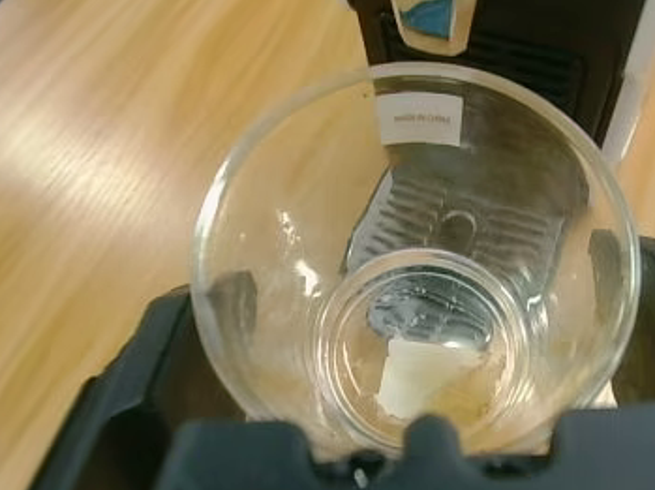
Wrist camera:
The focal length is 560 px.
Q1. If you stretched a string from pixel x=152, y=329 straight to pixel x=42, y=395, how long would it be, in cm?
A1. 21.1 centimetres.

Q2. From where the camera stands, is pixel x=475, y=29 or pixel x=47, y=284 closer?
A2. Pixel x=475, y=29.

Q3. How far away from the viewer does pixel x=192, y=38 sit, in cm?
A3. 38.2 centimetres.

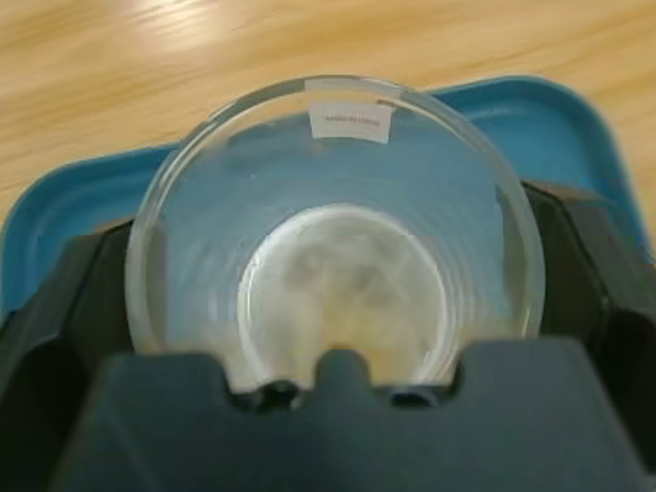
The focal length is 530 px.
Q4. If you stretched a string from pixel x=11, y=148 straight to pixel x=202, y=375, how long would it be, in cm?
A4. 22.6 centimetres.

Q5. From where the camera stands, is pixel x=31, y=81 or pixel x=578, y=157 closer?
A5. Pixel x=578, y=157.

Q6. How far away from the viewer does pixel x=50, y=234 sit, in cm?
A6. 21.7 centimetres.

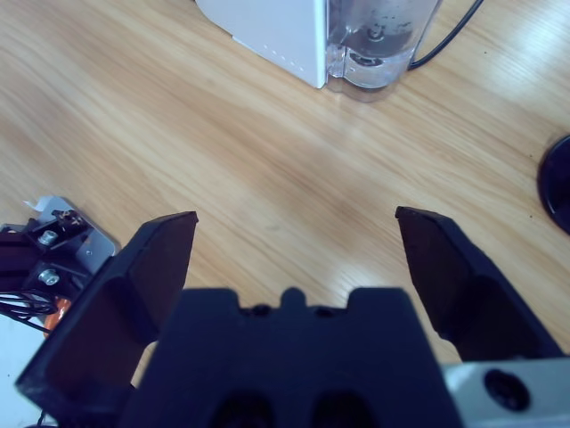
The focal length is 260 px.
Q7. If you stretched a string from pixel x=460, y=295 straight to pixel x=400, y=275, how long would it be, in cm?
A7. 19.5 centimetres.

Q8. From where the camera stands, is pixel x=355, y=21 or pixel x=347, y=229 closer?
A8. Pixel x=355, y=21.

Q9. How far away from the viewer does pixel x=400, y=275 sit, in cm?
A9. 26.1 centimetres.

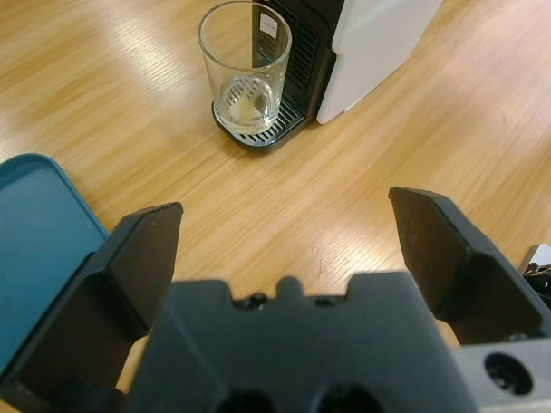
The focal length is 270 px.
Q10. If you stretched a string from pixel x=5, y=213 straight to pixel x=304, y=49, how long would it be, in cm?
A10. 31.0 centimetres.

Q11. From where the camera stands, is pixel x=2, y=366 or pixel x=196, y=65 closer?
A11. Pixel x=2, y=366.

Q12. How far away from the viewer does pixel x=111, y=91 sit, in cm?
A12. 31.3 centimetres.

